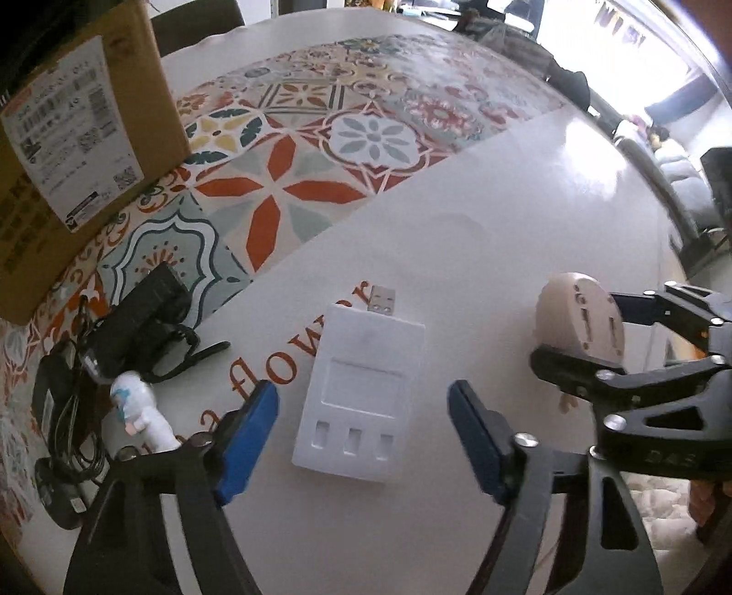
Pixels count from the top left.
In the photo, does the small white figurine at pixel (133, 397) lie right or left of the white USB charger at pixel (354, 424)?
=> left
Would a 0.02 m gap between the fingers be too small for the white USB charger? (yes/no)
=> Yes.
